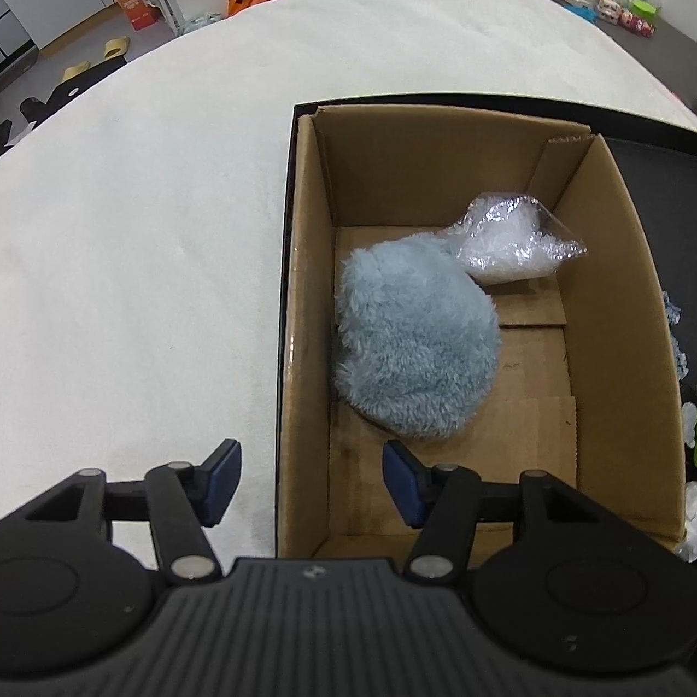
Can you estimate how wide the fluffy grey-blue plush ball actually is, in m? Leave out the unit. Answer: 0.062
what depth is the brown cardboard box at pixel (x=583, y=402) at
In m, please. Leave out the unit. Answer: 0.173
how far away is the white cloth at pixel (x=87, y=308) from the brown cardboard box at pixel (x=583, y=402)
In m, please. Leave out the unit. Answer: 0.326
